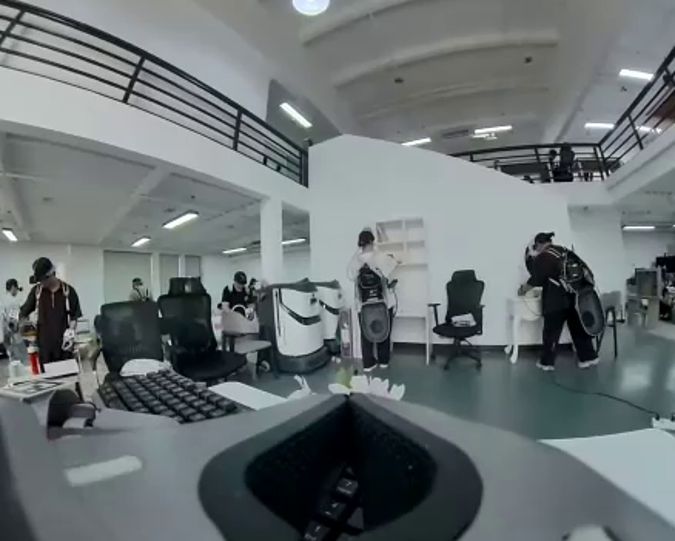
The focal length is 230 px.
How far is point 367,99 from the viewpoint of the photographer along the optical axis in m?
4.797

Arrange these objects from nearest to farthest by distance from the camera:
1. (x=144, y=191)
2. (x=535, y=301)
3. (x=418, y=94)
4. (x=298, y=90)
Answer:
(x=535, y=301) < (x=144, y=191) < (x=298, y=90) < (x=418, y=94)

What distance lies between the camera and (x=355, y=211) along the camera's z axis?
3265 millimetres

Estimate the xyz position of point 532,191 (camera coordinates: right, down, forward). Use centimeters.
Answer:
(235.6, -98.7, 224.5)

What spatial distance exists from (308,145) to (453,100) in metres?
3.682

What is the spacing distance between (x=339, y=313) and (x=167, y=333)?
1973mm

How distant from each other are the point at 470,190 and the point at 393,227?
1096mm

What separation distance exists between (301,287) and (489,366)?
7.104 ft

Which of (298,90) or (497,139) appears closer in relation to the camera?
(298,90)

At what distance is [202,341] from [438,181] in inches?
124.41

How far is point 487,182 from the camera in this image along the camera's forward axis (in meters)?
2.491

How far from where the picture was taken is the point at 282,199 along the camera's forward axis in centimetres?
319.0

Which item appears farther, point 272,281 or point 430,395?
point 272,281

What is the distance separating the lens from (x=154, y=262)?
4472 millimetres

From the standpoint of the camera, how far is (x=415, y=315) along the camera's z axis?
253.7 centimetres

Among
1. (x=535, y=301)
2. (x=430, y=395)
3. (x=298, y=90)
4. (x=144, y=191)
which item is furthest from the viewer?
(x=298, y=90)

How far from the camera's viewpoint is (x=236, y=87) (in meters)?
2.662

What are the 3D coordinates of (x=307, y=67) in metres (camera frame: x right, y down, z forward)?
(-0.611, -3.920, 3.684)

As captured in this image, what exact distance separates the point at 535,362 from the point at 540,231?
4.975 ft

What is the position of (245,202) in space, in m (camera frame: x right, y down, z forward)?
(-1.432, -1.063, 3.461)

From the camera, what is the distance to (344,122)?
4.920 metres

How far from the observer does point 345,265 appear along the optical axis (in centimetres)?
329.3

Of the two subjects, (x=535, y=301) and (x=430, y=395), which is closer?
(x=430, y=395)
